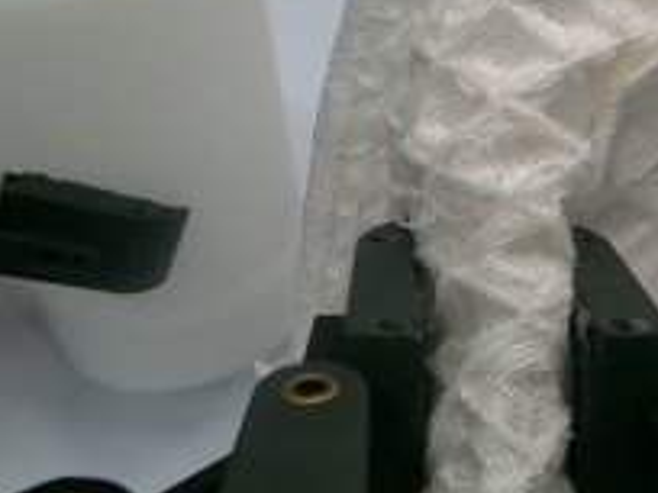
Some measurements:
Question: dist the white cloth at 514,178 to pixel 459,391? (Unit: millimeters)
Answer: Approx. 28mm.

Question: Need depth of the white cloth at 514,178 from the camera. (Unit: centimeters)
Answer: Approx. 8.7cm.

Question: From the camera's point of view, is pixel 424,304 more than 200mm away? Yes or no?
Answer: No.

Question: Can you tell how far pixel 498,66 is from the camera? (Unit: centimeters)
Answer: Approx. 9.2cm.

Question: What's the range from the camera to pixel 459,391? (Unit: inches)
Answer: Approx. 3.2in.

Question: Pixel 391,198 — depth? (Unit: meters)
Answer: Approx. 0.109m.

